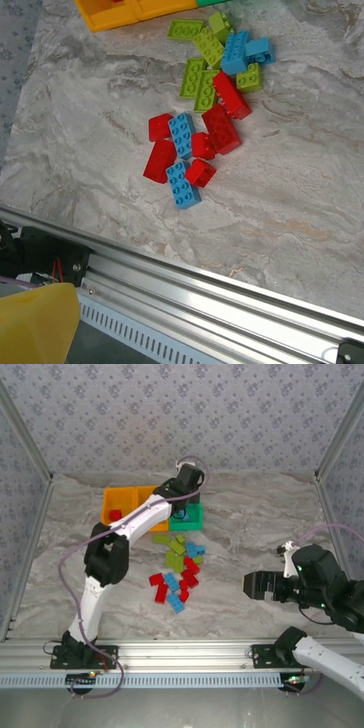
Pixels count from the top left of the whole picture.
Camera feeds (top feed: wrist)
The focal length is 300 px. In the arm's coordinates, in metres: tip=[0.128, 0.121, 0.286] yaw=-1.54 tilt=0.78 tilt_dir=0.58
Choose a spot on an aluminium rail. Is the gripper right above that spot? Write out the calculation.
Aluminium rail: pixel (204, 288)
Spot straight below the gripper: (336, 256)
Gap right in the picture ≈ -0.175 m
Gap up in the picture ≈ -0.043 m
Picture right, in the arm's axes = (cos(yaw), sin(yaw)) = (cos(-1.54), sin(-1.54)) = (0.031, -1.000)
Picture up, in the arm's axes = (-sin(yaw), cos(yaw)) = (1.000, 0.031)
Move = gap right · picture right + gap up · picture up = -0.175 · (0.031, -1.000) + (-0.043) · (1.000, 0.031) = (-0.048, 0.174) m
Target = tip + move = (0.128, 0.121) + (-0.048, 0.174) = (0.080, 0.295) m
Length of the move = √((-0.048)² + 0.174²) = 0.180 m
Lined up (within 0.02 m)? 0.180 ≥ 0.02, so no
